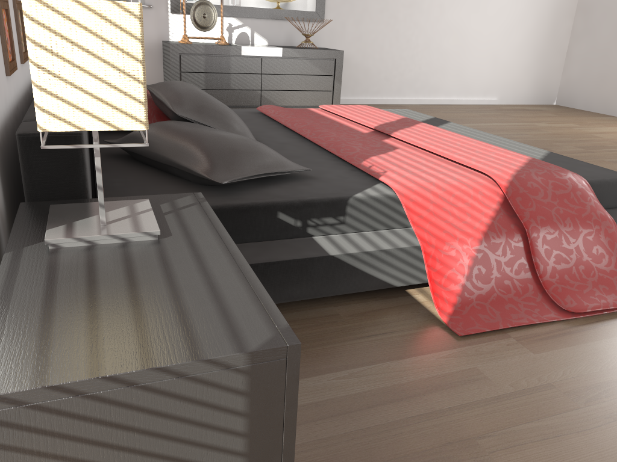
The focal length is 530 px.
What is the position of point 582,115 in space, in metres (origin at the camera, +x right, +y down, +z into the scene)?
(3.25, -1.37, 6.34)

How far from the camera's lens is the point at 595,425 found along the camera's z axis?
123 centimetres

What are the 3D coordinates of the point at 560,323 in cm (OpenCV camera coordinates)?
(78, 29, 166)

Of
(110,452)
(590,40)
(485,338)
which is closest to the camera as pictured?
(110,452)

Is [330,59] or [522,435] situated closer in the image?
[522,435]

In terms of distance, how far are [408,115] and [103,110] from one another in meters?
2.80

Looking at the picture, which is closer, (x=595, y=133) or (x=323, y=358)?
(x=323, y=358)

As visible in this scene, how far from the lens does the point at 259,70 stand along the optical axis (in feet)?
16.7

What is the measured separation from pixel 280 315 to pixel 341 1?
5.57 m

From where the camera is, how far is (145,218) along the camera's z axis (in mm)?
1077

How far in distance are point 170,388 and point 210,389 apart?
52mm

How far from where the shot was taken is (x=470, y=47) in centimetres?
648

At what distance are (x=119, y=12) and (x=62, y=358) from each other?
1.83 ft

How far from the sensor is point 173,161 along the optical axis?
69.4 inches

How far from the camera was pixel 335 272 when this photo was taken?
1608mm

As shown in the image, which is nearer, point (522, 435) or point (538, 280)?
point (522, 435)

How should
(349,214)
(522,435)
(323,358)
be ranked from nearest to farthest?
1. (522,435)
2. (323,358)
3. (349,214)

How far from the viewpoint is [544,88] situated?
7.12 m

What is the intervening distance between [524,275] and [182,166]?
3.88 feet

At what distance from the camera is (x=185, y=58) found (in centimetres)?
480

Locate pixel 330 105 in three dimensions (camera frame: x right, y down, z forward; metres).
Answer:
(0.14, -0.79, 3.35)

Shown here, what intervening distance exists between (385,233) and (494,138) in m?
1.41

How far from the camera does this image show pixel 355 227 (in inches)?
70.2
